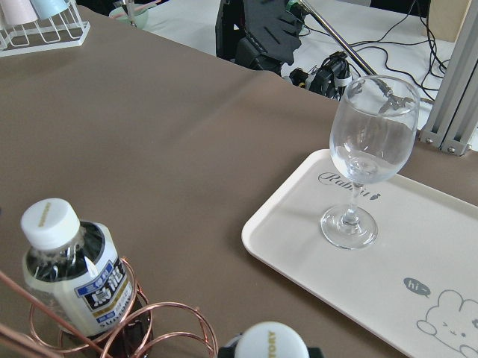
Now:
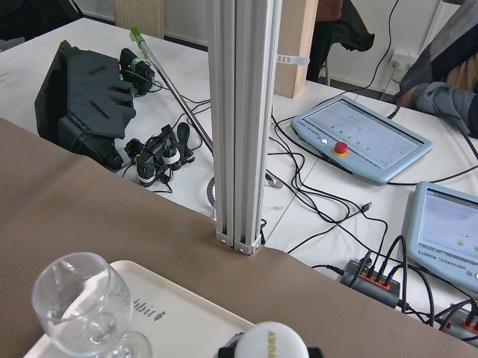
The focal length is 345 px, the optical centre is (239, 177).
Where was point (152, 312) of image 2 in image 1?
[367, 193]
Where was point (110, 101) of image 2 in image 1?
[280, 29]
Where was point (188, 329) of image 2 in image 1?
[408, 210]
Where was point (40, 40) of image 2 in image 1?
out of view
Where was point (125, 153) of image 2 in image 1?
[289, 80]
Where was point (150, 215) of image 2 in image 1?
hidden
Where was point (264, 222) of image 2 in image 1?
hidden
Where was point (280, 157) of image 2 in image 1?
hidden
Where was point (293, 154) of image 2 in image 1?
hidden
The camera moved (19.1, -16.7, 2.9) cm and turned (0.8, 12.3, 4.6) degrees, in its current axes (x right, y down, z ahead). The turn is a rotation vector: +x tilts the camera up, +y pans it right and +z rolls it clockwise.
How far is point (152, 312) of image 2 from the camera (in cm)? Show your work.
Match in image 1: (367, 193)
Lens distortion: small
Without the rotation = (367, 193) rotated by (-0.8, -12.3, -4.6) degrees = (289, 190)
Disparity in x = 289 - 152 = 137 px
Pixels from centre = 289 - 239 = 50 px
Depth = (focal length · move right - pixels from centre · move ahead) / disparity = (345 · 19.1 - 50 · 2.9) / 137 = (6589.5 - 145) / 137 = 6444.5 / 137 = 47.0 cm
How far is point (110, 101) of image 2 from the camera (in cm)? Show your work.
Match in image 1: (280, 29)
Lens distortion: small
Without the rotation = (280, 29) rotated by (-0.8, -12.3, -4.6) degrees = (194, 35)
Disparity in x = 194 - 110 = 84 px
Pixels from centre = 194 - 239 = -45 px
Depth = (focal length · move right - pixels from centre · move ahead) / disparity = (345 · 19.1 - (-45) · 2.9) / 84 = (6589.5 - (-130.5)) / 84 = 6720 / 84 = 80.0 cm
